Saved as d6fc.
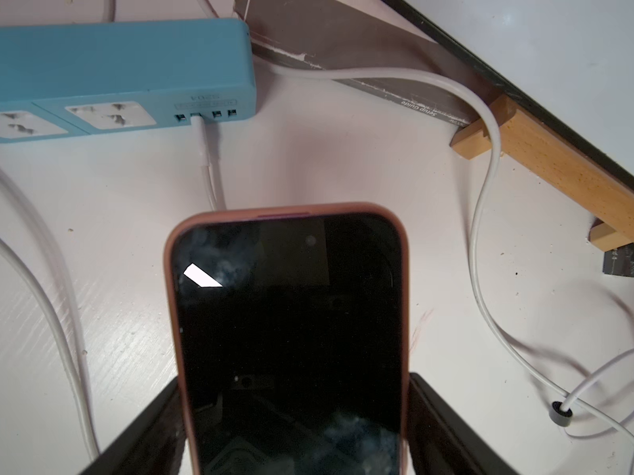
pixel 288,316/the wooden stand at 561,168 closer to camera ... pixel 288,316
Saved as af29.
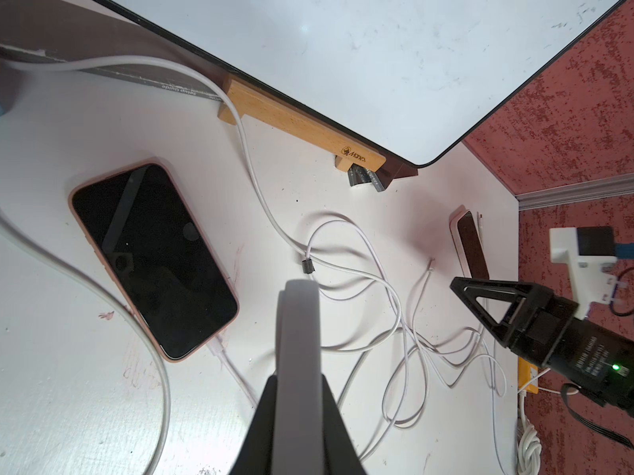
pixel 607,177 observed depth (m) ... 0.669
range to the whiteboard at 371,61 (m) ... 0.244
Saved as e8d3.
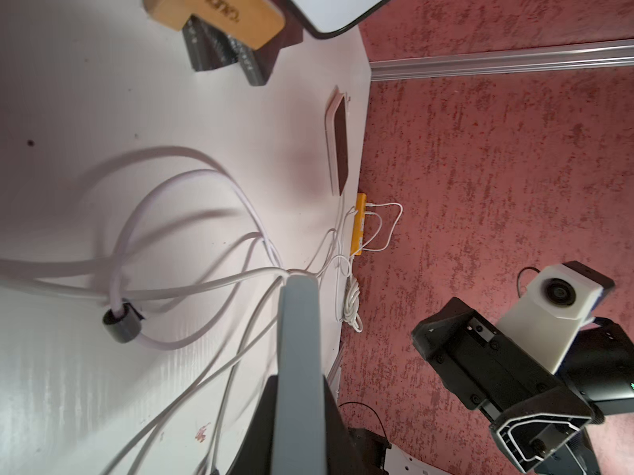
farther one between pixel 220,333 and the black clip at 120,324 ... pixel 220,333
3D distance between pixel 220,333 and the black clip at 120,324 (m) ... 0.111
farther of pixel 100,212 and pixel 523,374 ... pixel 523,374
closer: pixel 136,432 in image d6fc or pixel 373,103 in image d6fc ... pixel 136,432 in image d6fc
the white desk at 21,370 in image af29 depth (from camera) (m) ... 0.163
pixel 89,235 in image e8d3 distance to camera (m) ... 0.111
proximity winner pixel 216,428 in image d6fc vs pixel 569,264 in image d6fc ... pixel 216,428 in image d6fc
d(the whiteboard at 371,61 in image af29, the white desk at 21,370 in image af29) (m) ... 0.348
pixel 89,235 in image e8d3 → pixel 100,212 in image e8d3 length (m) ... 0.011
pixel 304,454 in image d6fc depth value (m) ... 0.082
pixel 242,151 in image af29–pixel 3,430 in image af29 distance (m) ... 0.264
